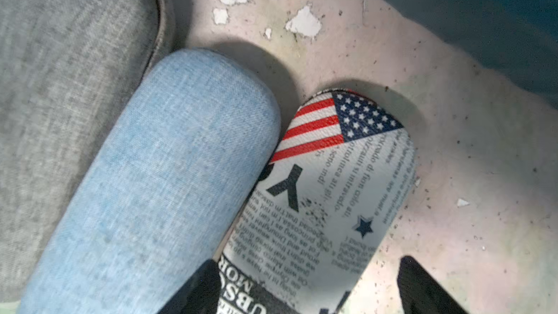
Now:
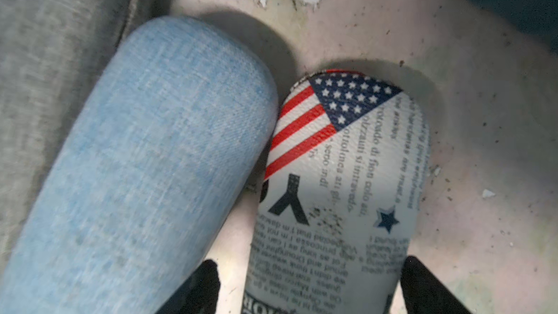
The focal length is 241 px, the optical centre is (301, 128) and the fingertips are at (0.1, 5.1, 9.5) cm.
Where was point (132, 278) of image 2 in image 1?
[151, 273]
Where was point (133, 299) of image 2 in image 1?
[152, 291]
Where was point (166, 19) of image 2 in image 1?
[188, 52]
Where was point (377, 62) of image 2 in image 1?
[366, 86]
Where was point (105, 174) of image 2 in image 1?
[133, 182]
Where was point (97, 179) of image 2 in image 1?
[126, 186]
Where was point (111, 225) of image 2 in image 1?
[136, 226]
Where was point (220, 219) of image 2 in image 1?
[229, 221]
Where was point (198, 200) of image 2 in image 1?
[212, 206]
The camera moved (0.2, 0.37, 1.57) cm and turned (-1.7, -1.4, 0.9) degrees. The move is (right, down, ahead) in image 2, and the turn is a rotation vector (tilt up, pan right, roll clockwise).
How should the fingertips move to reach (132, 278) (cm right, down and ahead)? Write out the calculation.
Match in image 1: (151, 273)
Lens distortion: small
With the camera's turn undone = (151, 273) rotated by (1.7, 1.4, -0.9) degrees = (164, 264)
Parallax in x = 164 - 132 = 32 px
Pixels from centre = 164 - 301 = -137 px
Depth = (focal length * move right - pixels from centre * move ahead) / parallax = (241 * 0.2 - (-137) * 1.57) / 32 = (48.2 - (-215.09)) / 32 = 263.29 / 32 = 8.2 cm
Right of the camera ~ -5.8 cm
Down from the camera ~ 4.8 cm
Offset = (right, down, depth) - fingertips = (-5.8, 4.8, 8.2) - (0.1, 5.1, 9.5) = (-5.9, -0.3, -1.3) cm
Between the fingers? no
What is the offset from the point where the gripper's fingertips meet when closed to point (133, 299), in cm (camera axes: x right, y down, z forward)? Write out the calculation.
Match in image 1: (152, 291)
Lens distortion: small
With the camera's turn undone = (152, 291) rotated by (1.7, 1.4, -0.9) degrees = (165, 281)
Parallax in x = 165 - 133 = 32 px
Pixels from centre = 165 - 301 = -136 px
Depth = (focal length * move right - pixels from centre * move ahead) / parallax = (241 * 0.2 - (-136) * 1.57) / 32 = (48.2 - (-213.52)) / 32 = 261.72 / 32 = 8.2 cm
Right of the camera ~ -5.7 cm
Down from the camera ~ 5.4 cm
Offset = (right, down, depth) - fingertips = (-5.7, 5.4, 8.2) - (0.1, 5.1, 9.5) = (-5.8, 0.3, -1.3) cm
Between the fingers? no
